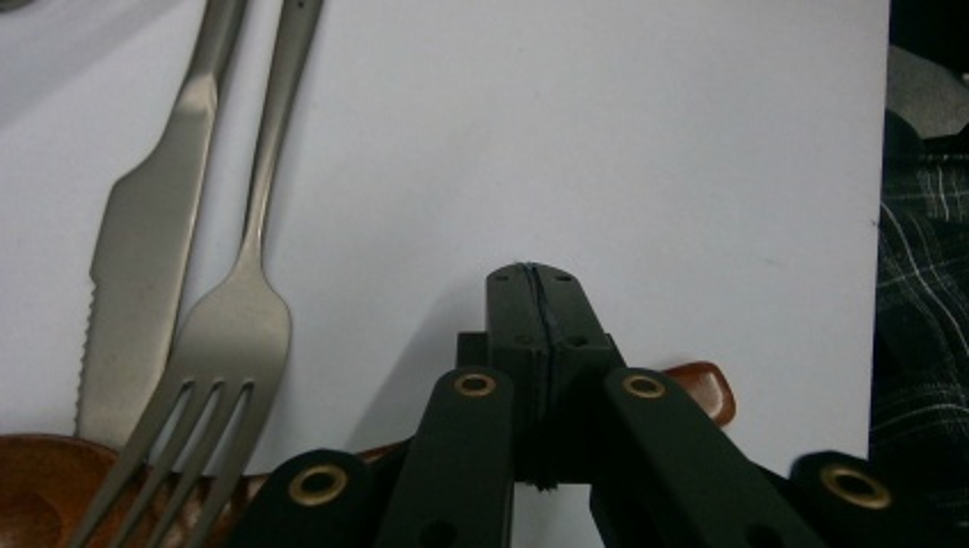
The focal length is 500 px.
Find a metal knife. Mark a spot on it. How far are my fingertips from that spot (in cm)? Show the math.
Where the fingertips would meet: pixel (526, 307), depth ≈ 11.4 cm
Metal knife: pixel (142, 247), depth ≈ 11.5 cm
Forward = object depth - fingertip depth = 11.5 - 11.4 = 0.1 cm
Right of the fingertips ≈ -8.9 cm
Down from the fingertips ≈ -1.4 cm
Total distance = sqrt(forward^2 + right^2 + down^2) = sqrt(0.1^2 + (-8.9)^2 + (-1.4)^2) = 9.0 cm
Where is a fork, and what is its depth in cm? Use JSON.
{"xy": [211, 405], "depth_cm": 10.0}
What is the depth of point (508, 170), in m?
0.14
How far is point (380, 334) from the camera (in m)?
0.12
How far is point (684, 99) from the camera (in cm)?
16.9
